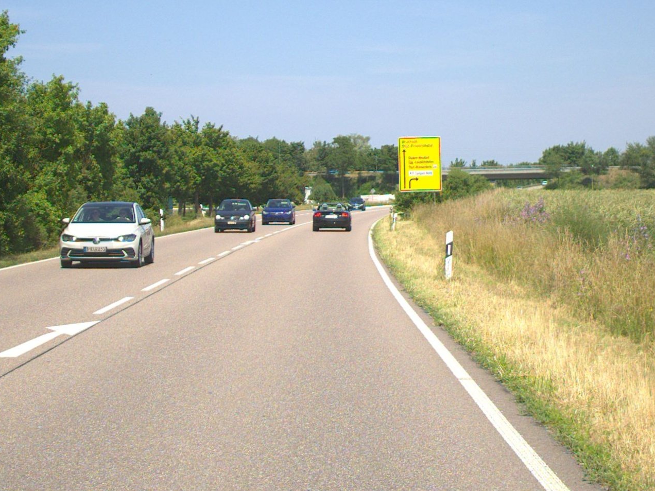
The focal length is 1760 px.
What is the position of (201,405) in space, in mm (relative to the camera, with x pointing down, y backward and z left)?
(1160, -12861, 917)

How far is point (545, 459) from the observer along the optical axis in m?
10.4

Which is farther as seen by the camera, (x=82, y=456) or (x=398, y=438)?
(x=398, y=438)

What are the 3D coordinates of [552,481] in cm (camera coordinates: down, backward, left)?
(128, -962, -123)

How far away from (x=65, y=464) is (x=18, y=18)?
30.8 metres

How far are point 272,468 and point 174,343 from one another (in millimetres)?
8603

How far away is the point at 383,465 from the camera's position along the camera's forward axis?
1016 centimetres

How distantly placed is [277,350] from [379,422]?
18.6 ft

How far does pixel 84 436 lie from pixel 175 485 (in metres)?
2.07

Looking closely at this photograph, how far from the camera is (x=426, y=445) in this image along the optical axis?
1090 centimetres

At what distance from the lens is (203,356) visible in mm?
16952

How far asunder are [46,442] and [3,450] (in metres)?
0.38

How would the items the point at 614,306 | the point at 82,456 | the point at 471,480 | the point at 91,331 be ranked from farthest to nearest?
the point at 614,306 → the point at 91,331 → the point at 82,456 → the point at 471,480

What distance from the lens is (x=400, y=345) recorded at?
18.3 meters

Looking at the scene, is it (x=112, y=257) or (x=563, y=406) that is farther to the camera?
(x=112, y=257)

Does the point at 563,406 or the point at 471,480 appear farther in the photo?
the point at 563,406

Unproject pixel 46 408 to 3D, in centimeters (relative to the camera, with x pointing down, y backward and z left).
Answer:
(116, -1264, 201)

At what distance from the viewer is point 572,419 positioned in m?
11.8

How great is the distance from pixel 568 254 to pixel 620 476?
2099 cm

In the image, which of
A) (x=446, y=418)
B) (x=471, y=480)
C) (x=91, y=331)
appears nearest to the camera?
(x=471, y=480)

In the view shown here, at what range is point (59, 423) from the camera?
39.1 ft

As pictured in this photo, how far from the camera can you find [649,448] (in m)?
10.7

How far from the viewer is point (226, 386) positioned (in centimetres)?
1420
